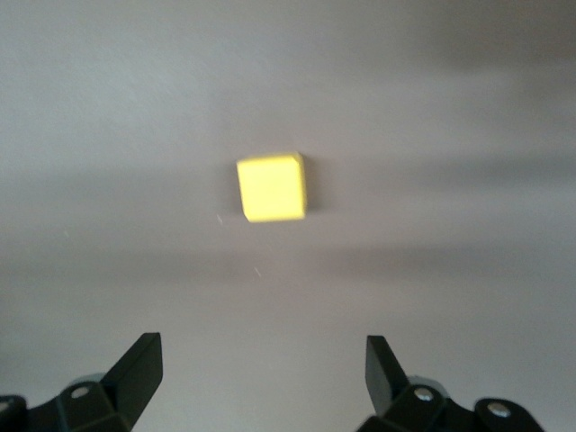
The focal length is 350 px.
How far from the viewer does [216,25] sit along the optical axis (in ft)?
1.005

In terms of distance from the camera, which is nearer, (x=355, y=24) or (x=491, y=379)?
(x=355, y=24)

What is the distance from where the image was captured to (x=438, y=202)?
331 millimetres

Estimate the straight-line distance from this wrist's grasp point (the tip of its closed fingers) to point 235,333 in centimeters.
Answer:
24.6

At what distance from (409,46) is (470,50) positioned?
51 millimetres

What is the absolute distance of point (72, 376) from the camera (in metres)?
0.434

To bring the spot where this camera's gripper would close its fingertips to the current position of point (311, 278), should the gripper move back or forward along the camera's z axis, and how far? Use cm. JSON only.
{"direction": "forward", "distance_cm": 20.1}

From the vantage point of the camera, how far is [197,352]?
405 mm

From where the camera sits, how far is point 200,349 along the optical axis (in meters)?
0.404

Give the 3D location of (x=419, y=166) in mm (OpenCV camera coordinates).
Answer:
(121, -47, 323)

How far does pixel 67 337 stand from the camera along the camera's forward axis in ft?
1.371

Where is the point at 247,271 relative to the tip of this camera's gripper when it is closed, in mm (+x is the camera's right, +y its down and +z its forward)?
(-35, -3, 206)

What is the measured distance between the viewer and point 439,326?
0.366 m

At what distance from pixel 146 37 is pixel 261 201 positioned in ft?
0.612

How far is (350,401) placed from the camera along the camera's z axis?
0.404 metres

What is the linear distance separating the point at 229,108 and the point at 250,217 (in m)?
0.109

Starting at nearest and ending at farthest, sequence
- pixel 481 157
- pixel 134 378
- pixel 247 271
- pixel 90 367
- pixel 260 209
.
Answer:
pixel 134 378
pixel 260 209
pixel 481 157
pixel 247 271
pixel 90 367

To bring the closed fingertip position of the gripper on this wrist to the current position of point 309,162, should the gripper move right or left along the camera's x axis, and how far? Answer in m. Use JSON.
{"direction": "right", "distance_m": 0.029}

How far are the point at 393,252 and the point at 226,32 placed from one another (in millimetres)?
259

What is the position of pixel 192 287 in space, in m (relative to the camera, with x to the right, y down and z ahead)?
(-0.108, 0.077, 0.382)

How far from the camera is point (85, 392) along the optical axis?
105 mm

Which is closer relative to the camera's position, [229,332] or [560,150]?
[560,150]

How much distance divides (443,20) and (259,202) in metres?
0.216

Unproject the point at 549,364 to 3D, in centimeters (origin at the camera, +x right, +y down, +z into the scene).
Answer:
(27.5, 15.7, 36.6)

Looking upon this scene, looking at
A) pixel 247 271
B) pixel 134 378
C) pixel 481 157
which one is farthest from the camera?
pixel 247 271

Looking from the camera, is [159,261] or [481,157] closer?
[481,157]

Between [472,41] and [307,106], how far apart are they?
0.148 metres
